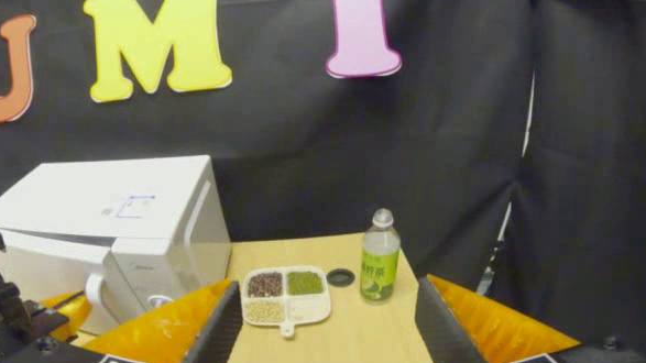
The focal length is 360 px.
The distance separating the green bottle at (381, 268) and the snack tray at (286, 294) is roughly 198 millimeters.
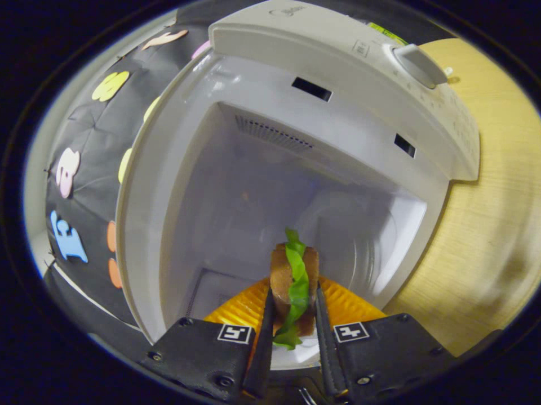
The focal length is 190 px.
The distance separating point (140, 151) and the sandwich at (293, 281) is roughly 126 millimeters.
